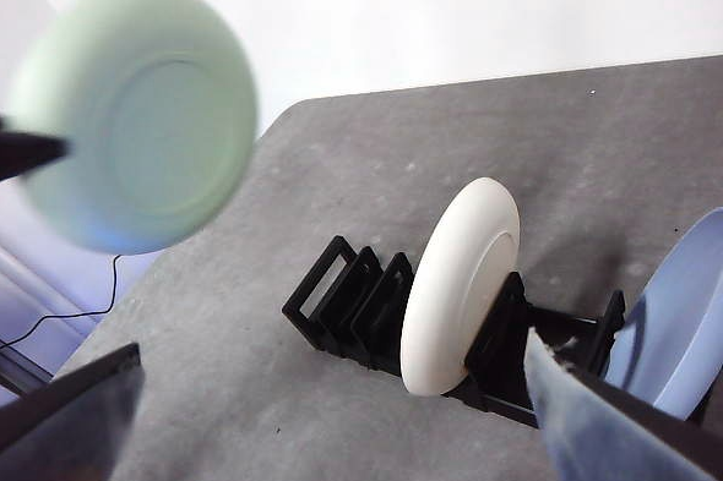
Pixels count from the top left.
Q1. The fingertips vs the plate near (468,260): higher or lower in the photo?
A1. The fingertips are lower in the photo.

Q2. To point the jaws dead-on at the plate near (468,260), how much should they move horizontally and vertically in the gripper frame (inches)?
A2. Move 3.8in to the right and 3.2in down.

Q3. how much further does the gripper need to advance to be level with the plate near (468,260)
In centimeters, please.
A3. Something like 26.3cm.

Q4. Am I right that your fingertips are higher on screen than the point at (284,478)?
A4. Yes.

